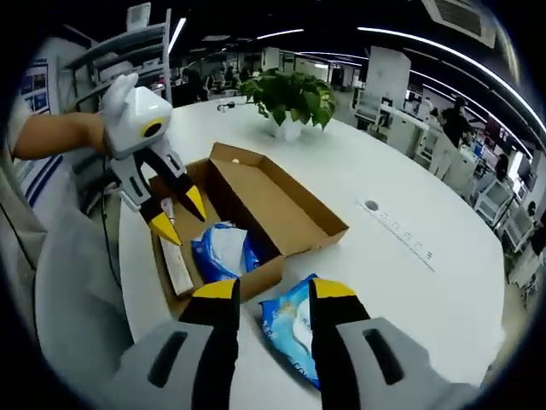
I'd like to know which is nearer the camera: pixel [419, 254] or pixel [228, 257].
Options: pixel [419, 254] | pixel [228, 257]
pixel [228, 257]
Quick one: depth of pixel [322, 75]?
Options: 4831 mm | 2664 mm
4831 mm
How far apart, point to point, are pixel [322, 75] and pixel [170, 212]?
Options: 4256 mm | 6490 mm | 15093 mm | 9898 mm
6490 mm
distance camera pixel [340, 156]
Options: 628 mm | 368 mm
628 mm
i need the depth for pixel [170, 212]
Options: 549 mm | 335 mm | 899 mm
335 mm
Need depth of pixel [221, 196] from the camera.
Options: 177 mm | 365 mm | 86 mm | 42 mm
365 mm
How far from the camera would you say pixel [340, 239] is?
Options: 163 mm | 237 mm | 500 mm | 344 mm
344 mm
